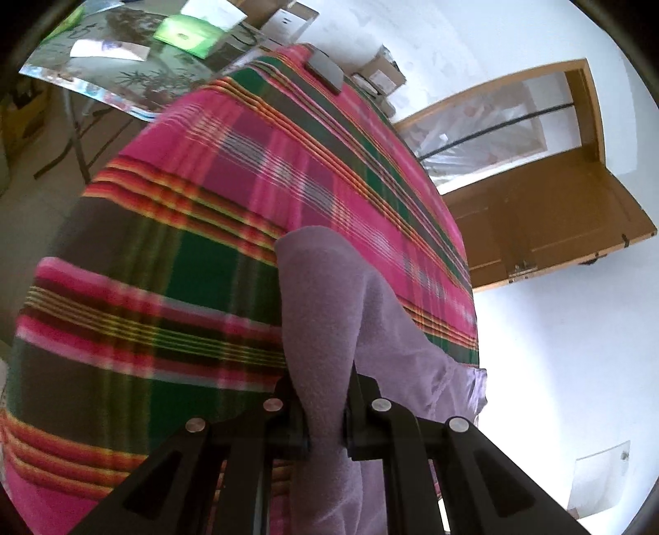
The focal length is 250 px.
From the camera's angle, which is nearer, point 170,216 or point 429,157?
point 170,216

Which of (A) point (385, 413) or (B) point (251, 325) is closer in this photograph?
(A) point (385, 413)

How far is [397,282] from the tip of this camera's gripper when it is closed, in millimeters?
158

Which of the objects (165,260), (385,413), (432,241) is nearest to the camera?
(385,413)

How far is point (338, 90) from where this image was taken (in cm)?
29.0

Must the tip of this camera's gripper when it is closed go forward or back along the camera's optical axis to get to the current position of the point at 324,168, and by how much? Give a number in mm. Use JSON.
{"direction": "forward", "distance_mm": 82}

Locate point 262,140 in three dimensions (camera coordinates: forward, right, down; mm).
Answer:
(161, -48, -111)

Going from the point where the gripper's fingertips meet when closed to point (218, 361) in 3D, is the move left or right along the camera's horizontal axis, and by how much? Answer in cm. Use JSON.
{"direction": "left", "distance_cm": 5.0}

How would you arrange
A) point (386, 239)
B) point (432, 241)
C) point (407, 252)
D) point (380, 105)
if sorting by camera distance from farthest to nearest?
1. point (380, 105)
2. point (432, 241)
3. point (407, 252)
4. point (386, 239)

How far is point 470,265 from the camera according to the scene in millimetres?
1288

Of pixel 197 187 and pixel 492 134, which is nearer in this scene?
pixel 197 187

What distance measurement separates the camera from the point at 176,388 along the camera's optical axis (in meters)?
0.088

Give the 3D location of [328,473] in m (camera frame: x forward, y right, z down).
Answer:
(0.076, 0.001, 0.070)

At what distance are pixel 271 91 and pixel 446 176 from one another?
2.008 meters

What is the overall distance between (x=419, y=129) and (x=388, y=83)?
0.660 meters

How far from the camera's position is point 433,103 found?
102.6cm

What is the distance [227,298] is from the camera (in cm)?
11.8

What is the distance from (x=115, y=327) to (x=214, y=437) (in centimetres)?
5.9

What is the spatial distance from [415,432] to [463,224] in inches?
70.12

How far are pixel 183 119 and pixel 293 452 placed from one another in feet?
0.596

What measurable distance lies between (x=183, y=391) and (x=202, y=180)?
110 millimetres

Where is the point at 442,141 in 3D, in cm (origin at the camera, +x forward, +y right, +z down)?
(146.8, 85.7, -107.6)

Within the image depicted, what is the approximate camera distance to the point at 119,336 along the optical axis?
0.245ft

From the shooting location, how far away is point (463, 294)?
0.539 metres

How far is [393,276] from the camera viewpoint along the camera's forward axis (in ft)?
0.851

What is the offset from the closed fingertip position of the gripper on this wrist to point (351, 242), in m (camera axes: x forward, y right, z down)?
(0.082, 0.022, -0.075)

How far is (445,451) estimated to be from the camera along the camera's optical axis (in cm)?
6.0
